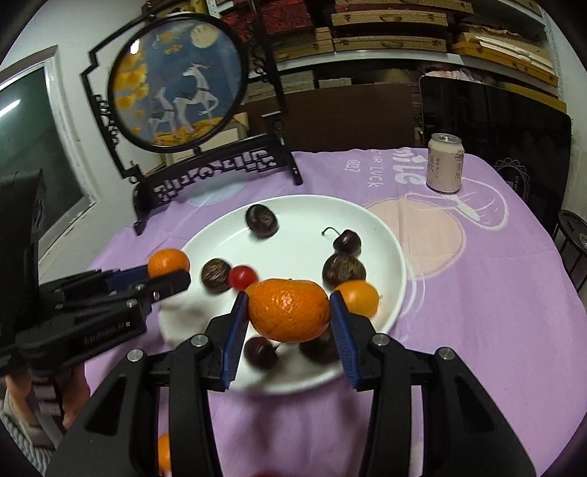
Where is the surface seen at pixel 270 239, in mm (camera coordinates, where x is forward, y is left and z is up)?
(303, 31, -1)

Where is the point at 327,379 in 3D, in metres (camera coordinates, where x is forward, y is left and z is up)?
(0.127, -0.023, -0.091)

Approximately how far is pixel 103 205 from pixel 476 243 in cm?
155.1

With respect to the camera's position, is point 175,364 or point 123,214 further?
point 123,214

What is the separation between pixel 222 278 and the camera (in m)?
0.24

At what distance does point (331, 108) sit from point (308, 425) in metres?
1.12

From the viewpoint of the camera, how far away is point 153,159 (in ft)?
4.14

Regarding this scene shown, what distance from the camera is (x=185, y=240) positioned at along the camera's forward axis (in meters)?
0.36

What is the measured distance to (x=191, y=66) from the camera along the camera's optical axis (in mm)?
314

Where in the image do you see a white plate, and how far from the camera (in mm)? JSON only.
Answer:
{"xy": [383, 249], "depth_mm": 223}

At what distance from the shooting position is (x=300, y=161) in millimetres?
512

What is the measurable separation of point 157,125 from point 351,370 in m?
0.51

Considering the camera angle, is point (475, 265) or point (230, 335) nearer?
point (230, 335)

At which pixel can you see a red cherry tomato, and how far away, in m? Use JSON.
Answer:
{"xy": [242, 276], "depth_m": 0.221}

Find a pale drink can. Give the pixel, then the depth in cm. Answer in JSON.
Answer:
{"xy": [445, 162], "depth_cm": 28.5}

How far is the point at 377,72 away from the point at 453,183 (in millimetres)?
894

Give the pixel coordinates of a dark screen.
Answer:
(495, 119)

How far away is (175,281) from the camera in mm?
155

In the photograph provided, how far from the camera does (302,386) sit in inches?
4.93

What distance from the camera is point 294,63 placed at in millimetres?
856

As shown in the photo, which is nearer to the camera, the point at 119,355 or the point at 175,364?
the point at 175,364
